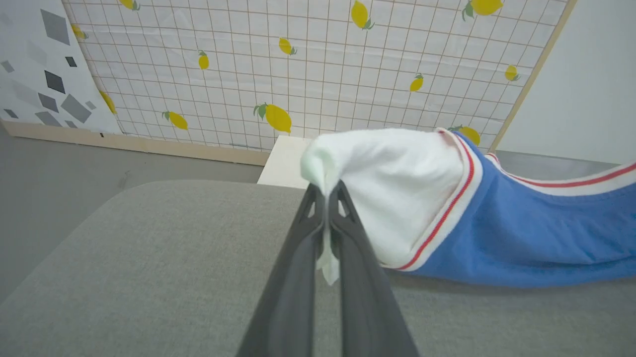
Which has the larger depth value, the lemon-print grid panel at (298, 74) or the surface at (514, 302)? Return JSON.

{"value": "lemon-print grid panel at (298, 74)"}

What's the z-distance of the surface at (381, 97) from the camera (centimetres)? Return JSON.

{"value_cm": 68.3}

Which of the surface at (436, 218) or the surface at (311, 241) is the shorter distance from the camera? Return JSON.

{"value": "surface at (311, 241)"}

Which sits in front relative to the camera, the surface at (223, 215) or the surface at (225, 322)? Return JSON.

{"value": "surface at (225, 322)"}

